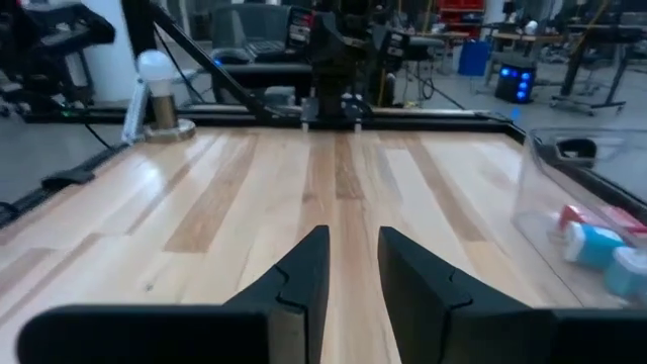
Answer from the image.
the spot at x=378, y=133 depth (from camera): 666 mm
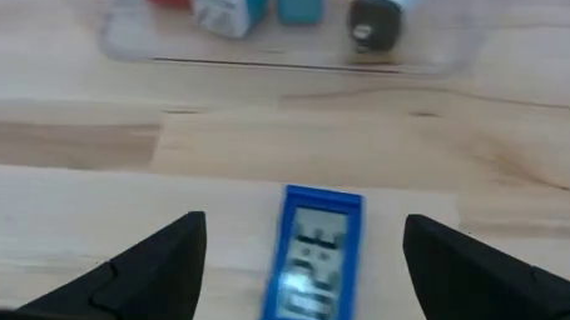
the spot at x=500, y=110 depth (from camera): 218 mm
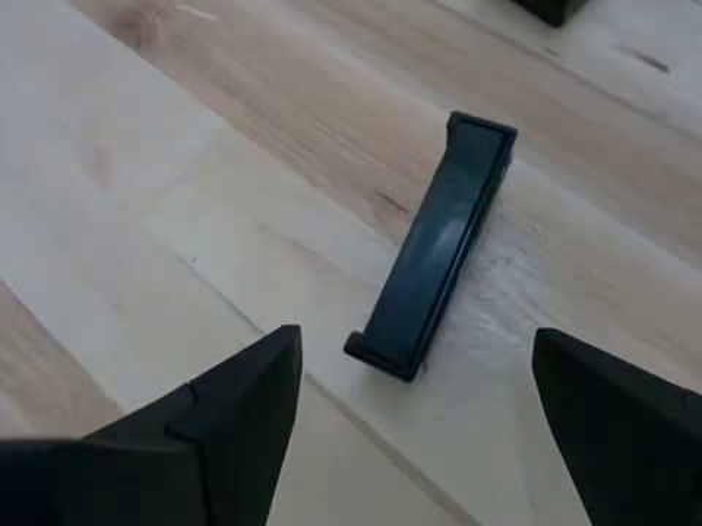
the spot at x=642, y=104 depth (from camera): 137 mm
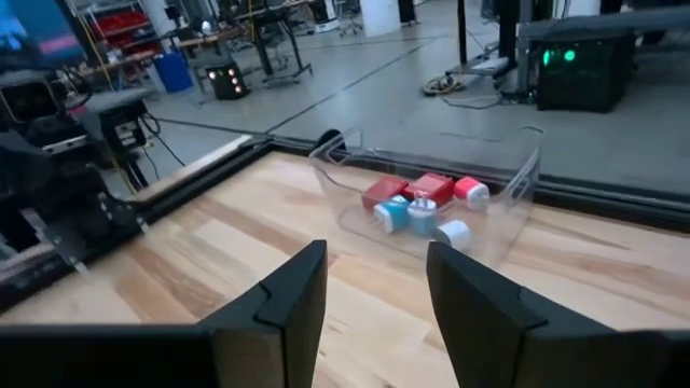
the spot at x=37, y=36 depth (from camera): 820 mm
